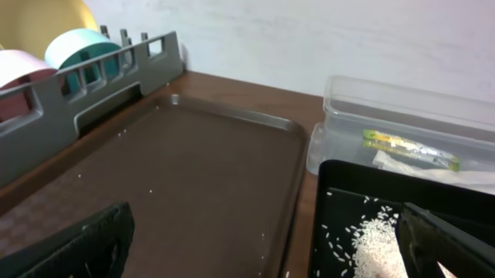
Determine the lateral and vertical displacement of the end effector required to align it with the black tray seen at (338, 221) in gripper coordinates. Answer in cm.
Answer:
8.9cm right, 15.6cm down
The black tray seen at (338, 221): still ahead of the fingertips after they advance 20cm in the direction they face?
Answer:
no
